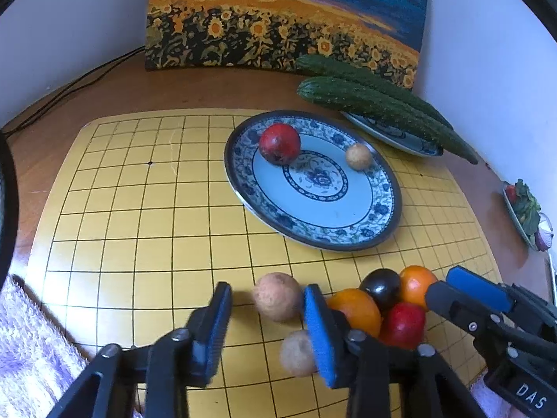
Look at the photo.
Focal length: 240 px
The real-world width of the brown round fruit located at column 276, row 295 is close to 0.023 m.
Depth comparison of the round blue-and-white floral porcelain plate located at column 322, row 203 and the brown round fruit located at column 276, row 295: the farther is the round blue-and-white floral porcelain plate.
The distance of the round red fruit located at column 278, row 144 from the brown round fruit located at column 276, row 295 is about 0.105 m.
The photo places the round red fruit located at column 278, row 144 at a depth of 0.161 m.
